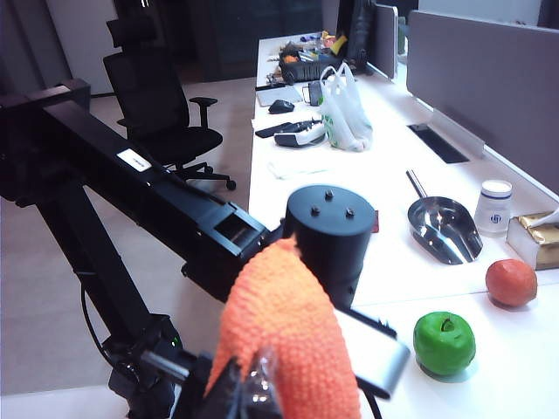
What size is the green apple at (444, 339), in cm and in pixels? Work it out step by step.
True size ≈ 8.1 cm
Edge pixels: (444, 312), (444, 374)
Size in pixels = 374 - 312 = 62 px
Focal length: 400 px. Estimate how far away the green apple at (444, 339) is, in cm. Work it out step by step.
Depth = focal length * true size / size in pixels = 400 * 8.1 / 62 = 52.3 cm
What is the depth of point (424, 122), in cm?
148.7
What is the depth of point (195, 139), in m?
2.625
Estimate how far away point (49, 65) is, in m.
4.921
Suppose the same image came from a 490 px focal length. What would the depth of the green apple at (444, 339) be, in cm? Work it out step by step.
Depth = focal length * true size / size in pixels = 490 * 8.1 / 62 = 64.0 cm
